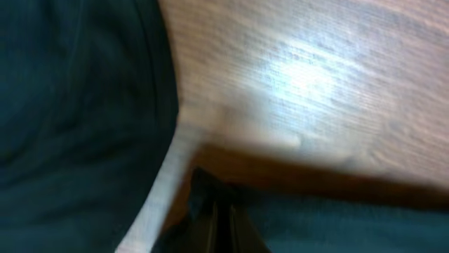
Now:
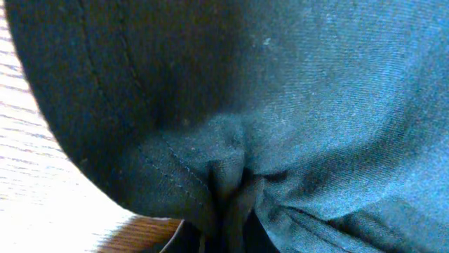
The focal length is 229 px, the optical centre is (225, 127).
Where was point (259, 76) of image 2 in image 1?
out of view
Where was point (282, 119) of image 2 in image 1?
out of view
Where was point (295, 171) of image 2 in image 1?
out of view
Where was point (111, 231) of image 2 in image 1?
out of view
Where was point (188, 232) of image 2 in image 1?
on the gripper
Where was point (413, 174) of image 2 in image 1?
out of view
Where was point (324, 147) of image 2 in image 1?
out of view
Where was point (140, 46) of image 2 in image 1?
out of view
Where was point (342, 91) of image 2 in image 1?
out of view
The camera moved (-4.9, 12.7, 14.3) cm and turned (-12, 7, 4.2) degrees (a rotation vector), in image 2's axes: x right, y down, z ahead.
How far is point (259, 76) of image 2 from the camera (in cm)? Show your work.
In image 1: out of view, so can't triangulate
Depth by eye ~ 7.1 cm
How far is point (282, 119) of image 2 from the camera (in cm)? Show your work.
In image 1: out of view, so can't triangulate
Depth by eye ~ 7.9 cm
